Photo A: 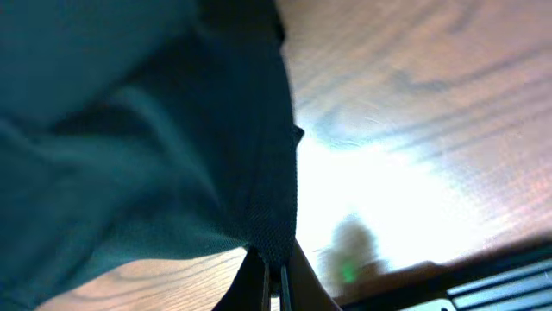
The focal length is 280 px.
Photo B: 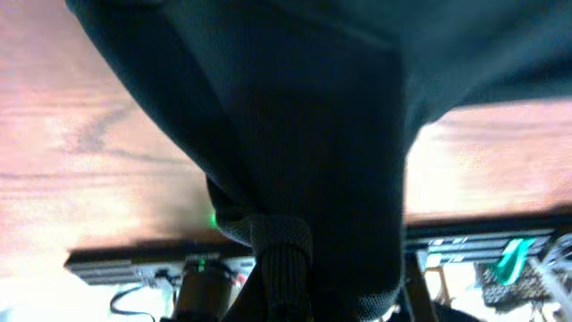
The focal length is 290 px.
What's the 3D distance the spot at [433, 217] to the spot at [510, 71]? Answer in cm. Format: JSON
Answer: {"result_cm": 17.7}
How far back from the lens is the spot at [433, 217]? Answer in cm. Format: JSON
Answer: {"result_cm": 33.3}
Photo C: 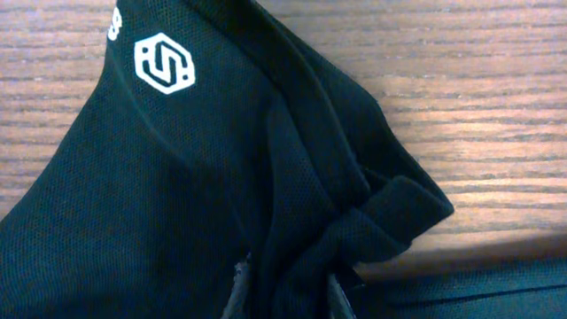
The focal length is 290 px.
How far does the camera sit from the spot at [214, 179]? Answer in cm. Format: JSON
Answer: {"result_cm": 10.5}
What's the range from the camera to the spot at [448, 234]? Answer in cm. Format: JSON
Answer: {"result_cm": 10.4}
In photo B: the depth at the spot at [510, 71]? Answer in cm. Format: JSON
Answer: {"result_cm": 21.6}
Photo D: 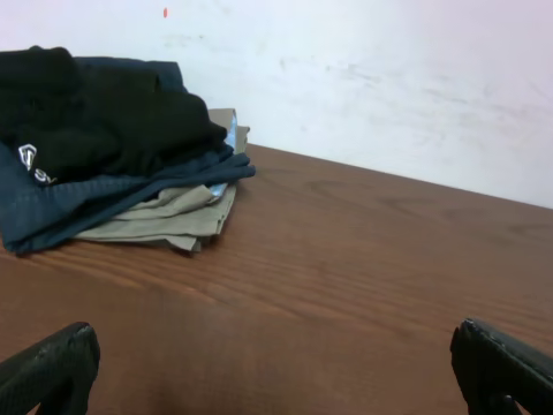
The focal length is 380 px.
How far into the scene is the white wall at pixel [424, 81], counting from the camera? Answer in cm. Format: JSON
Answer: {"result_cm": 53.9}
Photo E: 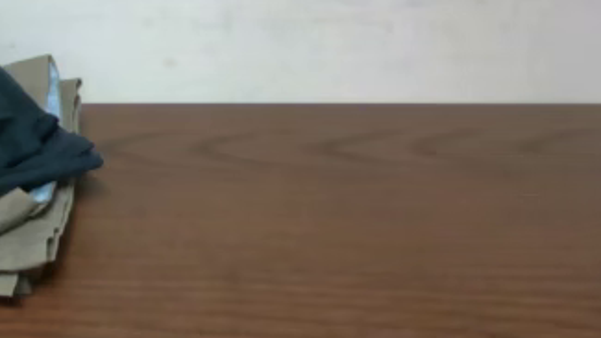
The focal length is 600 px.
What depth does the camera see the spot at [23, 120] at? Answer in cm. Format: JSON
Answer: {"result_cm": 42.4}
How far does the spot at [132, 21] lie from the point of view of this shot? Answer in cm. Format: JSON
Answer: {"result_cm": 55.6}
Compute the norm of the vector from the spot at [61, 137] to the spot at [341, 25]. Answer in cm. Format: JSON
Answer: {"result_cm": 30.7}
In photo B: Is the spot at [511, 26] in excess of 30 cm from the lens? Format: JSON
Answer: {"result": false}
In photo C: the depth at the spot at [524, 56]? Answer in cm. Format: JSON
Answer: {"result_cm": 11.3}
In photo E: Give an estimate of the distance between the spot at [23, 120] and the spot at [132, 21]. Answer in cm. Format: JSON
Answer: {"result_cm": 17.5}
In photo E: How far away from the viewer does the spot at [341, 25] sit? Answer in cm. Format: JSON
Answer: {"result_cm": 60.7}
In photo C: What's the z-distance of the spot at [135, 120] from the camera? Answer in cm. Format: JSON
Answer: {"result_cm": 10.5}
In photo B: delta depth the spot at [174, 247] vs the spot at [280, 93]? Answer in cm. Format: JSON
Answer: {"result_cm": 17.2}
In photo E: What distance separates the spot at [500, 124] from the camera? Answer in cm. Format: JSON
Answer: {"result_cm": 64.6}
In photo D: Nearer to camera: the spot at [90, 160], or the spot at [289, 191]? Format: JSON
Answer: {"result": "spot at [90, 160]"}
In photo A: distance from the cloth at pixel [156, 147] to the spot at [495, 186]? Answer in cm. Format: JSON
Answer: {"result_cm": 30.8}
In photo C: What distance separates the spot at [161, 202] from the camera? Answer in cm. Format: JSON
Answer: {"result_cm": 10.7}
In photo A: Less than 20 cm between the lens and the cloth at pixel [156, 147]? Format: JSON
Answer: {"result": false}
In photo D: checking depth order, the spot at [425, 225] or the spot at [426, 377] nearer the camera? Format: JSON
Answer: {"result": "spot at [426, 377]"}
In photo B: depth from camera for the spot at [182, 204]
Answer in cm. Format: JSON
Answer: {"result_cm": 33.0}
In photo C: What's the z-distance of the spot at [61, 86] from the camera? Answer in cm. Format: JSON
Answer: {"result_cm": 10.1}
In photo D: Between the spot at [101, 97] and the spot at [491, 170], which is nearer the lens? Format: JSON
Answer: {"result": "spot at [101, 97]"}
